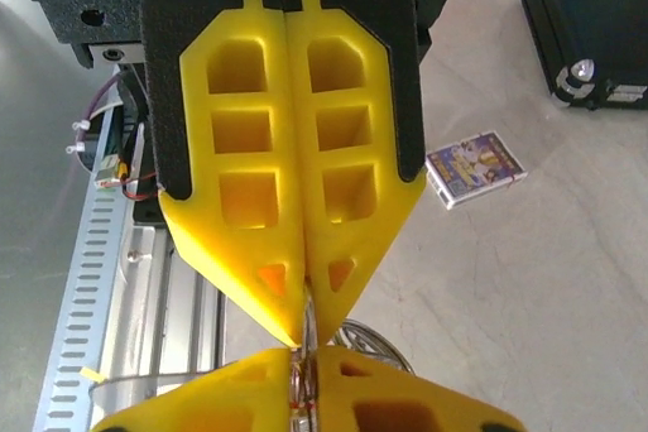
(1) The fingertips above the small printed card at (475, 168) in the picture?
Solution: No
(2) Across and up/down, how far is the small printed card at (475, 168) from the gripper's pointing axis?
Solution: Right 17.5 centimetres / down 12.4 centimetres
